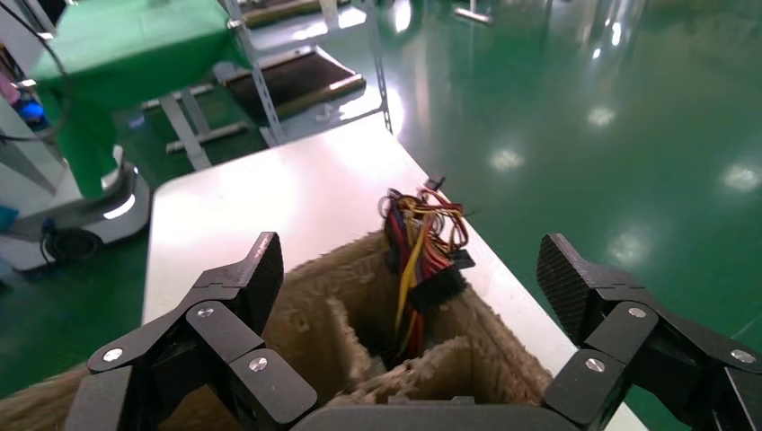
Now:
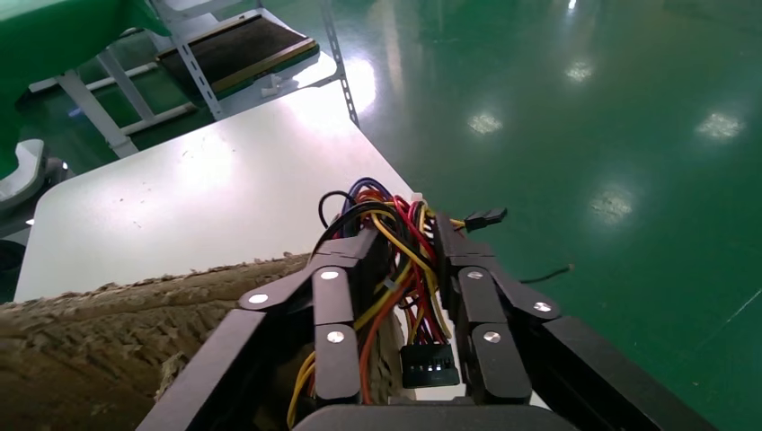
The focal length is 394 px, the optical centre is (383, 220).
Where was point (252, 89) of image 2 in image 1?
[308, 115]
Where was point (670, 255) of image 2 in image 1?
[671, 285]
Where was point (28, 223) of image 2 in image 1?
[104, 215]
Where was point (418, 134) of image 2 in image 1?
[446, 163]
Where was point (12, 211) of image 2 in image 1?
[94, 205]
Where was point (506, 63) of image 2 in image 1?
[530, 105]
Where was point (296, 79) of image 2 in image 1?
[343, 108]
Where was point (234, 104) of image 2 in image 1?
[291, 127]
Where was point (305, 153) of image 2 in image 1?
[367, 170]
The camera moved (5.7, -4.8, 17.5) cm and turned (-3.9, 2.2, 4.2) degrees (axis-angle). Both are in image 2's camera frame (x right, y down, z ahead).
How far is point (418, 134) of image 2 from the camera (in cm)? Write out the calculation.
In image 1: (446, 163)
Lens distortion: small
With the camera's turn undone = (446, 163) rotated by (3.9, -2.2, -4.2) degrees = (426, 132)
Disparity in x = 426 - 418 = 8 px, too small to triangulate
Depth ~ 176.7 cm
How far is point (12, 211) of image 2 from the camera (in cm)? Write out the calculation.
In image 1: (94, 205)
Lens distortion: small
With the camera's turn undone = (94, 205) rotated by (3.9, -2.2, -4.2) degrees = (68, 200)
Disparity in x = 68 - 12 = 56 px
Pixels from centre = 68 - 383 = -315 px
Depth = (focal length * move right - pixels from centre * move ahead) / disparity = (394 * 5.7 - (-315) * 17.5) / 56 = (2245.8 - (-5512.5)) / 56 = 7758.3 / 56 = 138.5 cm
